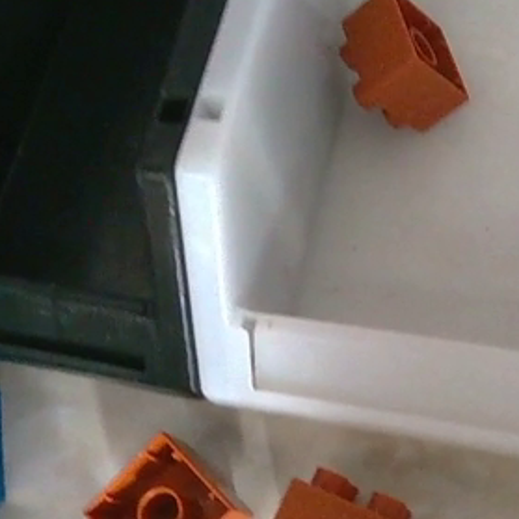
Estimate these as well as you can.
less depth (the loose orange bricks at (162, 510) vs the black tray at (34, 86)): loose orange bricks
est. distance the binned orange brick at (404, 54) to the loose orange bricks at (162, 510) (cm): 14.7
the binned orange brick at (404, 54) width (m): 0.042
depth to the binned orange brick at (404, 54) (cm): 21.1
